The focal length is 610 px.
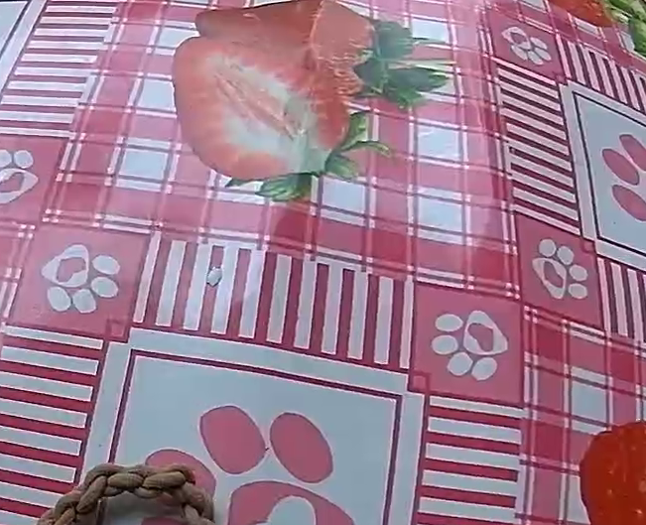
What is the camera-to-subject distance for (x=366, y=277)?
0.158m

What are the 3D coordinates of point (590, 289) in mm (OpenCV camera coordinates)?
(81, 4, 173)

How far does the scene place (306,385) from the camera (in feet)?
0.461

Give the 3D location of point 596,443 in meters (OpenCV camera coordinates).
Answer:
(0.077, 0.044, 0.151)

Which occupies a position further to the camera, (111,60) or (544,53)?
(544,53)

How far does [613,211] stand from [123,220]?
15.3cm

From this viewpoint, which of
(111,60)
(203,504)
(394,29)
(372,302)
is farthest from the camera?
(394,29)

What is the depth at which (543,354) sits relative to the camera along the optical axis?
15.8cm

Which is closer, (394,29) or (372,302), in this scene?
(372,302)

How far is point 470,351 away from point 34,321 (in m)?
0.109

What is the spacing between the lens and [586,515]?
14.1cm

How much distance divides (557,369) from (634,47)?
0.176 meters

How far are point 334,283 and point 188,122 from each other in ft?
0.206

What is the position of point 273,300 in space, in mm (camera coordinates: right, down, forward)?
(-12, 9, 148)

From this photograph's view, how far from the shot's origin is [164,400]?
0.132 m

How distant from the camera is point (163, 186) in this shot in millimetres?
158

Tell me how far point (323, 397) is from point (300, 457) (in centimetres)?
1.5

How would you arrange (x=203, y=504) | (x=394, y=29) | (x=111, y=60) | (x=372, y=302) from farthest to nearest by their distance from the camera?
1. (x=394, y=29)
2. (x=111, y=60)
3. (x=372, y=302)
4. (x=203, y=504)

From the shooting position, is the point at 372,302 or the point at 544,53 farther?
the point at 544,53

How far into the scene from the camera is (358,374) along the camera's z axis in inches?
5.71

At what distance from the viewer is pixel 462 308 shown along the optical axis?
15.9cm

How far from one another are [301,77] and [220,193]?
0.051 m

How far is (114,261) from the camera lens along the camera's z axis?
0.146 meters
